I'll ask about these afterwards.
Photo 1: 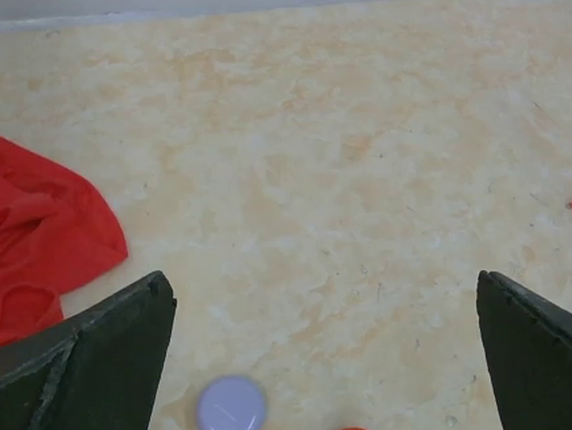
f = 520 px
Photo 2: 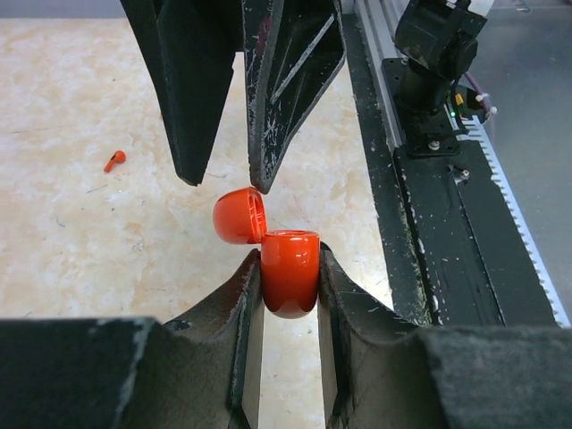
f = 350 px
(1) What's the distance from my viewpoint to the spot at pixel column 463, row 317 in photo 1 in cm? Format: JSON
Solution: {"estimate_cm": 45.1}
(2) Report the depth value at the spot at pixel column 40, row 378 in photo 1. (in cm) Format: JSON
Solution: {"estimate_cm": 8.4}
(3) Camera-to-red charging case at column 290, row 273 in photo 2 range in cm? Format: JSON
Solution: {"estimate_cm": 11.2}
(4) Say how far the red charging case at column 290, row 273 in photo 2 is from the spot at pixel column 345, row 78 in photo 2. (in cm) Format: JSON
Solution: {"estimate_cm": 48.4}
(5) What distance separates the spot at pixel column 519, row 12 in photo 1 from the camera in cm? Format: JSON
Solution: {"estimate_cm": 76.6}
